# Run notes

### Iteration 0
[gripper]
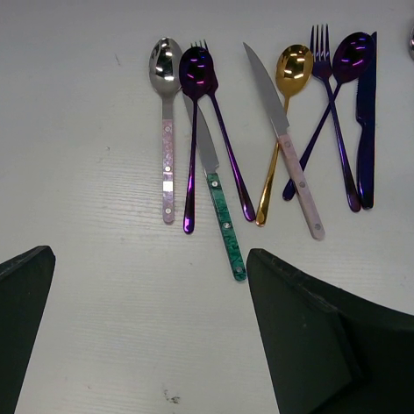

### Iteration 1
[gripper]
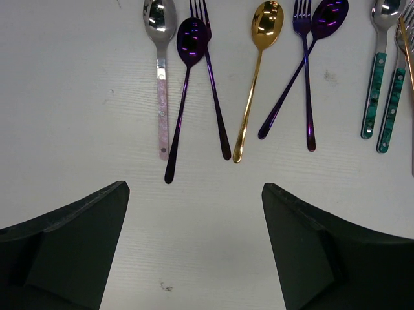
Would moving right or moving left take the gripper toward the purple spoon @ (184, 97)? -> left
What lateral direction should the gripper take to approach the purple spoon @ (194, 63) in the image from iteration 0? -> right
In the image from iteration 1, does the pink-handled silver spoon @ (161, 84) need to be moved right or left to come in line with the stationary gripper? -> right
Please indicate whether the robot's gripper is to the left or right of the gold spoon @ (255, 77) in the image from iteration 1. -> left
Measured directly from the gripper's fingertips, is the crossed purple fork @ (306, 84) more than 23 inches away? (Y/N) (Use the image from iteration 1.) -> N
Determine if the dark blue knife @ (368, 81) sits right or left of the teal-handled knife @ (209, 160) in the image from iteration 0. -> right
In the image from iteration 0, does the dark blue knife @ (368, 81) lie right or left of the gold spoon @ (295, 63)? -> right
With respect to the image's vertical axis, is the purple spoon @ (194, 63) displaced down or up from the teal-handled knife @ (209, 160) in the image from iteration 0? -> up
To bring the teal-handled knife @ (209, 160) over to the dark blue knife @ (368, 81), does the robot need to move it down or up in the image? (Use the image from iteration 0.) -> up
